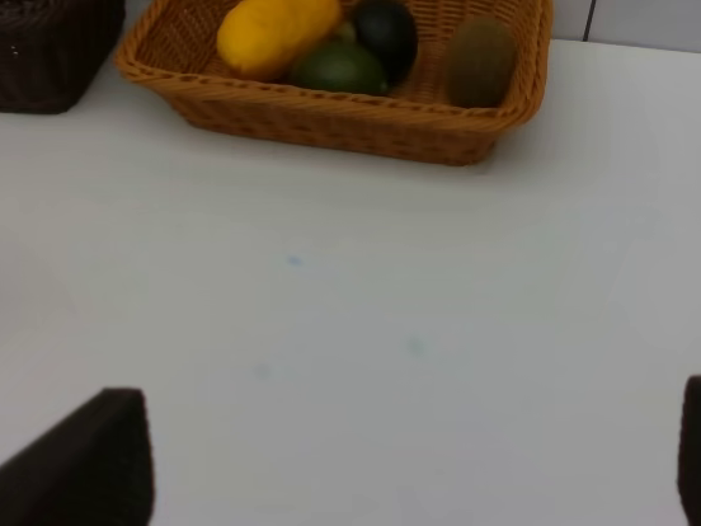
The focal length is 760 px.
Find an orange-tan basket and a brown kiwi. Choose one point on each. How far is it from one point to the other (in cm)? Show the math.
Orange-tan basket: pixel (168, 55), depth ≈ 58.0 cm
Brown kiwi: pixel (481, 55), depth ≈ 55.8 cm
Gap in the image plane ≈ 23.4 cm
Depth gap = 58.0 - 55.8 = 2.2 cm
Straight-line distance = sqrt(gap in the image plane^2 + depth gap^2) = sqrt(23.4^2 + 2.2^2) = 23.5 cm
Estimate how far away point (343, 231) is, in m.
0.508
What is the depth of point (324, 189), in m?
0.535
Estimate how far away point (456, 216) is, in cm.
51.9
